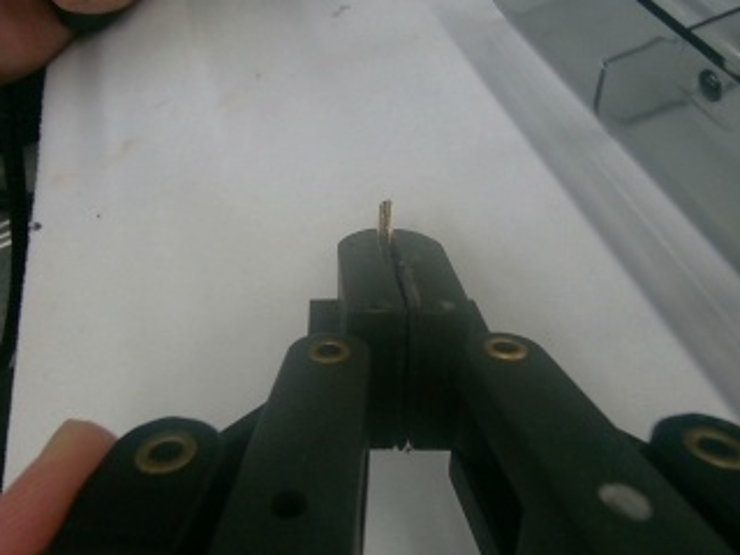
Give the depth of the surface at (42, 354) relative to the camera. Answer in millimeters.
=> Approx. 141 mm
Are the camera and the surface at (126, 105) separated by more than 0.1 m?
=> Yes
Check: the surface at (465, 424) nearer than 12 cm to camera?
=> Yes
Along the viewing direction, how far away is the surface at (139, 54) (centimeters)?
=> Approx. 21.1 cm
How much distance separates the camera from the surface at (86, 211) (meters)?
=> Approx. 0.168 m
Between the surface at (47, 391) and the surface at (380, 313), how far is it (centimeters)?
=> Approx. 10.9 cm
